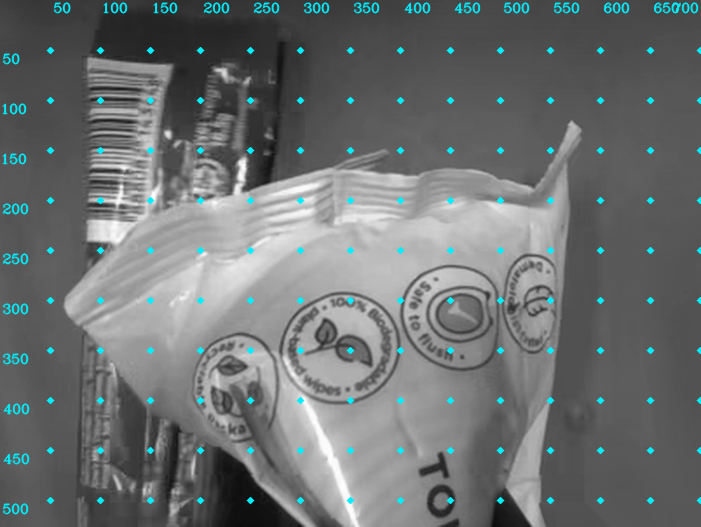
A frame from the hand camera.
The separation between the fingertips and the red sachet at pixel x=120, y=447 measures 6 centimetres.
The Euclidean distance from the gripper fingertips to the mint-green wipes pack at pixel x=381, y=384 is 3 centimetres.
